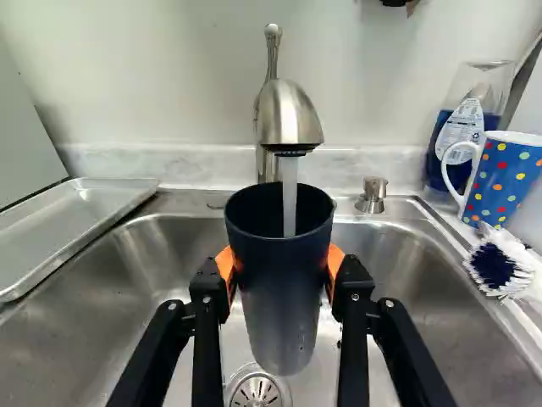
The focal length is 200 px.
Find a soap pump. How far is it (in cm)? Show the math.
Position in the image: (372, 194)
Opposite edges: (369, 213), (373, 176)
Apparent size = sqrt((373 - 369)**2 + (213 - 176)**2) = 37 px
True size ~ 6.8 cm
Depth = focal length * true size / apparent size = 200 * 6.8 / 37 = 36.8 cm
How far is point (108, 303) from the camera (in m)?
0.33
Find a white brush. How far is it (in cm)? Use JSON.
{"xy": [500, 264], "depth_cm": 21.3}
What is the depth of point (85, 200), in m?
0.48
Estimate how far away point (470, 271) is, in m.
0.25
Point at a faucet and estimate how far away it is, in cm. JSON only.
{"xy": [287, 117], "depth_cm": 14.2}
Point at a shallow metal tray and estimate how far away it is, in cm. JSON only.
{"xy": [76, 222], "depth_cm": 44.1}
